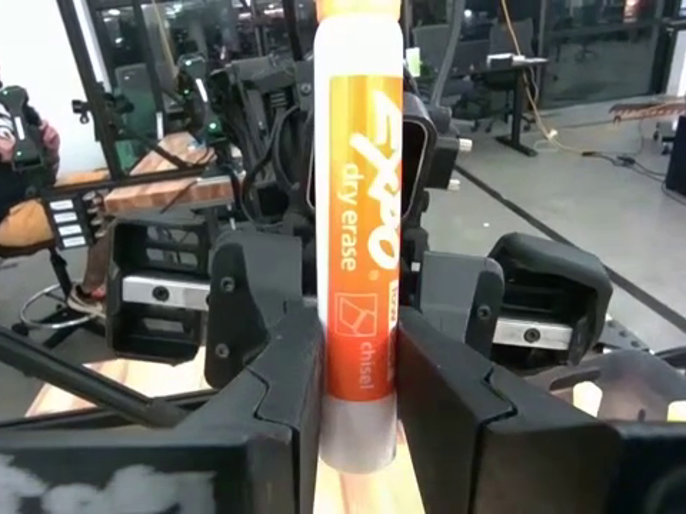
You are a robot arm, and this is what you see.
<question>Distance from camera: which is greater, the point at [327, 103] or the point at [222, 166]?</question>
<answer>My answer is the point at [222, 166].</answer>
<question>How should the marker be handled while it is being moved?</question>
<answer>Grip the barrel firmly without crushing it.</answer>
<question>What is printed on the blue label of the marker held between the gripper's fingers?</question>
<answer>The marker's label is orange rather than blue, and it bears the words "Expo dry erase" and "chisel".</answer>
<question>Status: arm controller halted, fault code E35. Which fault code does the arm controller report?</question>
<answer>The arm controller reports fault code E35.</answer>
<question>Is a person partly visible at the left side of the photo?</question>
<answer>Yes, part of a person is visible at the left side.</answer>
<question>distance camera the point at [503, 307]</question>
<answer>It's about 18.5 centimeters away.</answer>
<question>how much deeper in the frame is the point at [438, 132] than the point at [478, 489]</question>
<answer>Just about 11.8 centimeters.</answer>
<question>distance from the orange dry-erase marker located at [358, 244] to the point at [478, 489]?</question>
<answer>I'd say 4.6 centimeters.</answer>
